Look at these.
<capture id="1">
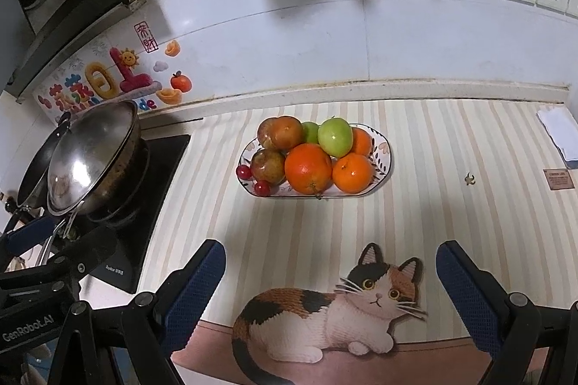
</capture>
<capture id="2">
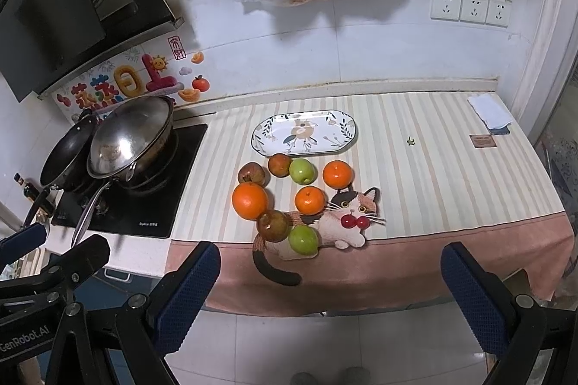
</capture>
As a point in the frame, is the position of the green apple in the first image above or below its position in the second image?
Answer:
above
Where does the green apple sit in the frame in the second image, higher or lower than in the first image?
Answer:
lower
